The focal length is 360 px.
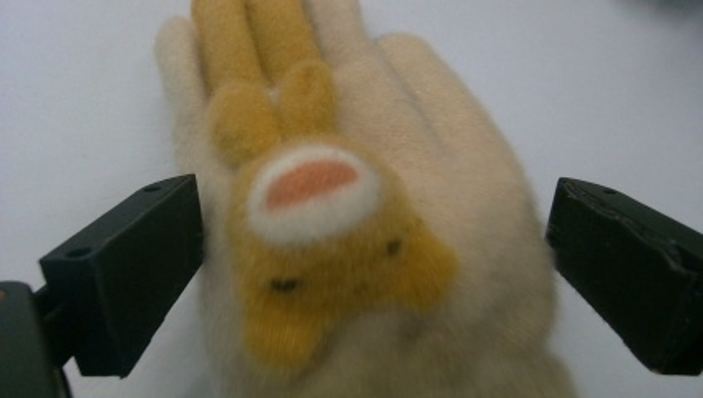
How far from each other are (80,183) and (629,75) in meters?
0.230

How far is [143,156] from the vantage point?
13.3cm

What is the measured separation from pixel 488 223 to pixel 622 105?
114mm

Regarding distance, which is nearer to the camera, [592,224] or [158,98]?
[592,224]

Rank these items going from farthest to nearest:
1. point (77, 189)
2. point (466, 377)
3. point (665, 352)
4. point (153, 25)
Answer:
point (153, 25) → point (77, 189) → point (466, 377) → point (665, 352)

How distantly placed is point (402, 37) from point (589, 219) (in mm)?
92

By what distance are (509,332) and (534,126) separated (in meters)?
0.096

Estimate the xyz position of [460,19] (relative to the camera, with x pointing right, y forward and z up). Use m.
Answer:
(0.049, 0.163, 0.082)

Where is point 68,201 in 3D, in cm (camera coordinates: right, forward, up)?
(-10.0, 12.6, -0.1)

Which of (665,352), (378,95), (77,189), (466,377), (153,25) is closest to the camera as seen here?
(665,352)

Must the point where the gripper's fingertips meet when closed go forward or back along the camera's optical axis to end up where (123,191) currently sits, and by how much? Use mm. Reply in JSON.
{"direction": "forward", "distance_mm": 21}

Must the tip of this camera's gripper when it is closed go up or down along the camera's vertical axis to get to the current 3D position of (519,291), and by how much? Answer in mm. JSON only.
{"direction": "down", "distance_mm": 27}

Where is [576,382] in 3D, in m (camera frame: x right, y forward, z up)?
(0.072, 0.115, -0.059)

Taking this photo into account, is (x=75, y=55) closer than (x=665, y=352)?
No

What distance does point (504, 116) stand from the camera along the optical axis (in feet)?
0.487

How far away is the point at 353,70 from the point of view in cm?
11.2

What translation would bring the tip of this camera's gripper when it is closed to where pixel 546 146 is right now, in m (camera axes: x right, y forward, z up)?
(0.074, 0.038, 0.017)

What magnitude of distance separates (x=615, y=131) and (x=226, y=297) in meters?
0.163

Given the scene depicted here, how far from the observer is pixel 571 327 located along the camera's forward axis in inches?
4.79

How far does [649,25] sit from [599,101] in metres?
0.056

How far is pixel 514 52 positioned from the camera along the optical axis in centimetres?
15.9

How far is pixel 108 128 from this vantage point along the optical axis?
136 millimetres

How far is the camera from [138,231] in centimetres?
6.5

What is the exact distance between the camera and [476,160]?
0.335 feet

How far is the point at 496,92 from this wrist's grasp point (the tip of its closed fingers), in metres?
0.083

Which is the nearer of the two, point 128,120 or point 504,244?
point 504,244

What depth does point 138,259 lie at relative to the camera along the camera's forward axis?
0.214 feet
